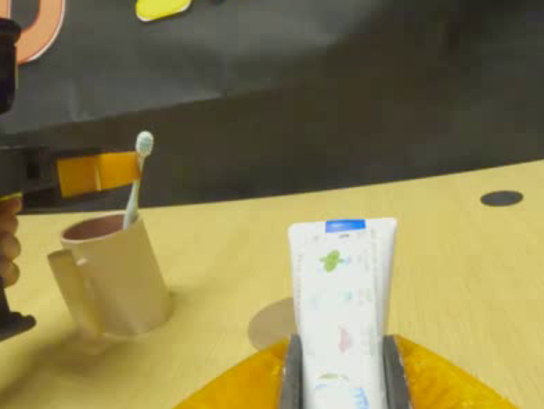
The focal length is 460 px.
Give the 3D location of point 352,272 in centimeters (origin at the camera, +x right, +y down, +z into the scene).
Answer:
(2.6, 2.6, 14.4)

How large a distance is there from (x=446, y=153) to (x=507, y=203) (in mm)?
181

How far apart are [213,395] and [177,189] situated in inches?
26.65

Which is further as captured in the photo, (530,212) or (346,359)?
(530,212)

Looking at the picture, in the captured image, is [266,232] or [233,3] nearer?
[266,232]

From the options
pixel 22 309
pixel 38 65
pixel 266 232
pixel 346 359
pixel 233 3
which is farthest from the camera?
pixel 38 65

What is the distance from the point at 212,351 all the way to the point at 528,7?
0.622 meters

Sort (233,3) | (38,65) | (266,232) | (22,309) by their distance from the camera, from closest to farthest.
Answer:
(22,309) < (266,232) < (233,3) < (38,65)

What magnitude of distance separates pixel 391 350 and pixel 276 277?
290 mm

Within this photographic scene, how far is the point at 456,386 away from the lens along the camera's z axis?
108 mm

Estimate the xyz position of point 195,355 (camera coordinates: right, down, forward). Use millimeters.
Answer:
(-60, 129, 314)

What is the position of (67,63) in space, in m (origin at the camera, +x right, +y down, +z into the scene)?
(-0.412, -0.290, 0.758)

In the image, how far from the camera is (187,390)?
0.898 ft

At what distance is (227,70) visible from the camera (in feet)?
2.211

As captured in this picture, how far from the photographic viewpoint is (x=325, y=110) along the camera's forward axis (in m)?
0.659

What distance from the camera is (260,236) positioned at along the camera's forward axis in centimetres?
53.9

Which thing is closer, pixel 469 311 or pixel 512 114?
pixel 469 311

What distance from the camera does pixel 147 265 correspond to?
1.171ft

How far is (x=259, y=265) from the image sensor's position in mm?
456

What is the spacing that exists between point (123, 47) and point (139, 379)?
25.19 inches

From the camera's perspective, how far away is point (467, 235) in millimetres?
418

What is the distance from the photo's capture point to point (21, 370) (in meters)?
0.307

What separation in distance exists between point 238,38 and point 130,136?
0.278 metres
